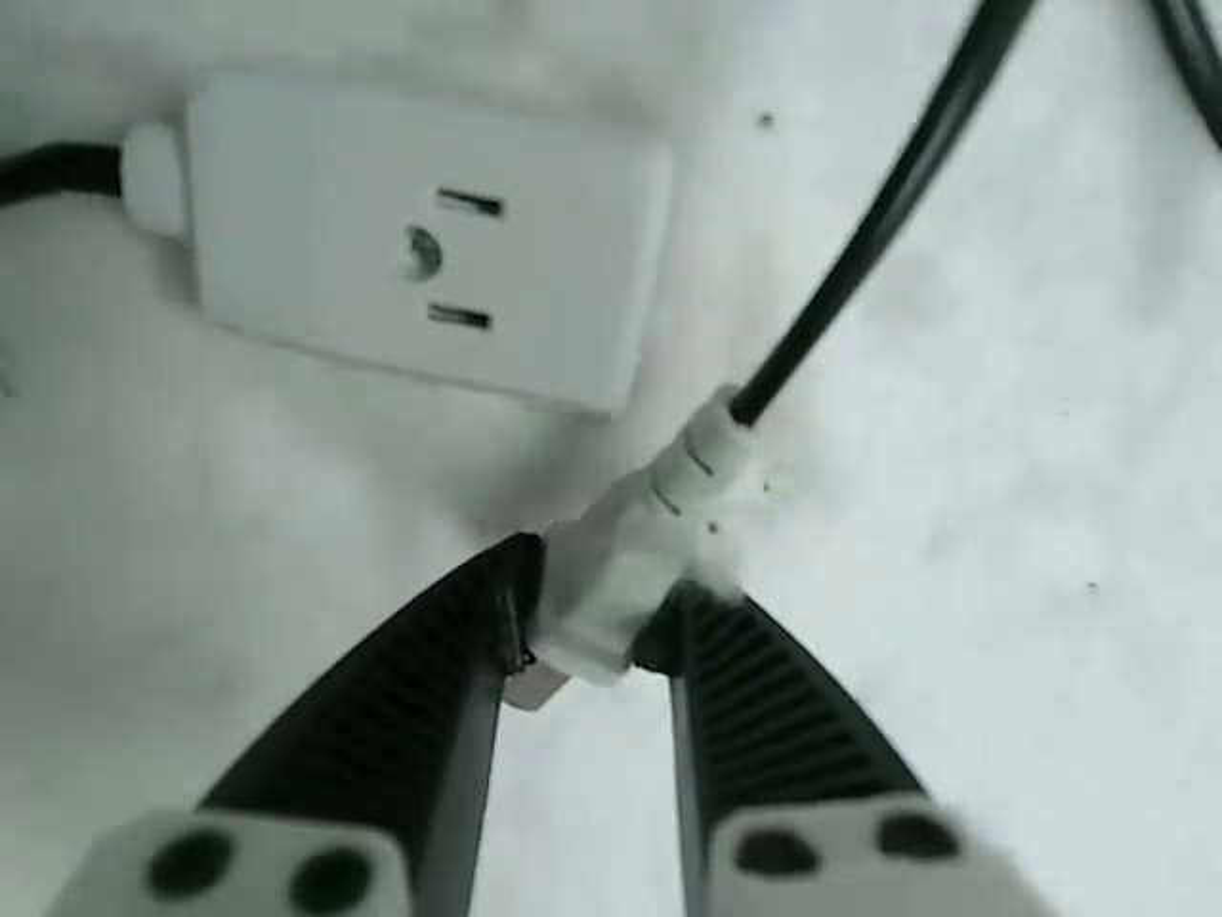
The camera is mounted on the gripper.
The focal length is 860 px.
will need to grip the white socket located at (421, 249), how wide is it
Give it in centimeters. Tell me briefly. -> The breadth of the white socket located at (421, 249) is about 2.8 cm.
Estimate the actual length of the white socket located at (421, 249). Give it in centimeters. Tell me briefly. -> Tip to tip, the white socket located at (421, 249) measures about 5.6 cm.
Checking: how far is the white socket located at (421, 249) from the table located at (995, 629) (centimeters)? Tell me briefly. -> Straight-line distance, the white socket located at (421, 249) to the table located at (995, 629): 10.0 cm.
